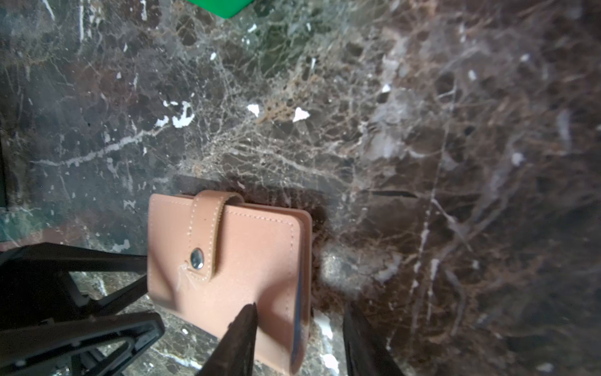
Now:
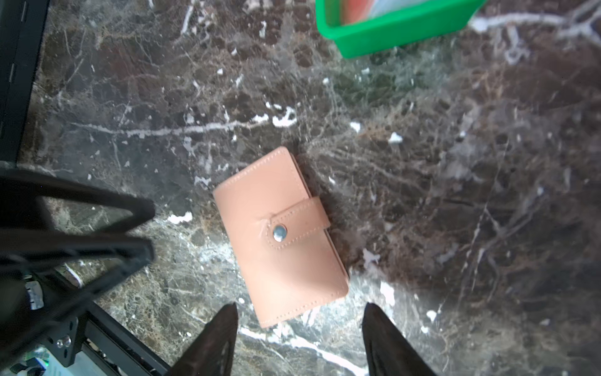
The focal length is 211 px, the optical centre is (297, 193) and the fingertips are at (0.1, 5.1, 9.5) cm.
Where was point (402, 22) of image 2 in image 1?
out of view
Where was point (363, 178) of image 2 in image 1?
[273, 177]
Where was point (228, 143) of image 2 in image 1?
[141, 158]
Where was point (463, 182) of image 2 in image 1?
[396, 163]
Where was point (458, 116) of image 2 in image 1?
[376, 62]
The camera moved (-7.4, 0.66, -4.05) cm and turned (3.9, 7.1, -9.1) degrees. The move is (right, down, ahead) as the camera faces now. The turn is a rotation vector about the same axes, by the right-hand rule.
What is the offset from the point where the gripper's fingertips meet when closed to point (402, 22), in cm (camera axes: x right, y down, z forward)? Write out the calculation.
Match in image 1: out of view, so can't triangulate
Depth by eye ≈ 11.6 cm
Right of the camera ≈ 5.8 cm
Down from the camera ≈ -8.8 cm
From the fingertips = (right, down, depth) - fingertips = (5.8, -8.8, 11.6) - (0.1, 5.1, 9.5) = (5.7, -13.9, 2.1) cm
If I closed now, would that point be between the fingertips? no
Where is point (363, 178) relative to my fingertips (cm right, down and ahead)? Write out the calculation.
Match in image 1: (273, 177)
Lens distortion: small
Without the rotation = (273, 177) rotated by (-3.9, -7.1, 9.1) degrees = (248, 185)
Shift in x = 248 - 363 = -115 px
Pixels from centre = 248 - 297 = -49 px
Depth = (focal length × move right - pixels from centre × move ahead) / shift = (211 × (-7.4) - (-49) × (-4.05)) / (-115) = (-1561.4 - 198.45) / (-115) = -1759.85 / (-115) = 15.3 cm
Right of the camera = (x - centre x) × depth / focal length = (363 - 297) × 15.3 / 211 = 4.8 cm
Down from the camera = (y - centre y) × depth / focal length = (178 - 193) × 15.3 / 211 = -1.1 cm
From the fingertips = (right, down, depth) - fingertips = (4.8, -1.1, 15.3) - (0.1, 5.1, 9.5) = (4.7, -6.2, 5.8) cm
If I closed now, would that point be between the fingertips? no
